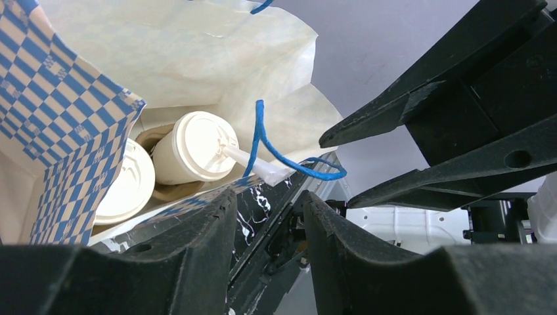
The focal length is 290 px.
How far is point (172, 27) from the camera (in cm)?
23.4
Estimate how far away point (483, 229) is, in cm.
41.5
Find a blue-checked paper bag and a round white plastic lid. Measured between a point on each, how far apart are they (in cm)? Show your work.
Blue-checked paper bag: pixel (70, 113), depth ≈ 18.1 cm
Round white plastic lid: pixel (203, 132), depth ≈ 34.5 cm
Gap across the image ≈ 4.7 cm
Depth gap = 34.5 - 18.1 = 16.4 cm
Straight-line distance = √(gap across the image² + depth gap²) = √(4.7² + 16.4²) = 17.1 cm
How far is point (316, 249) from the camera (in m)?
0.105
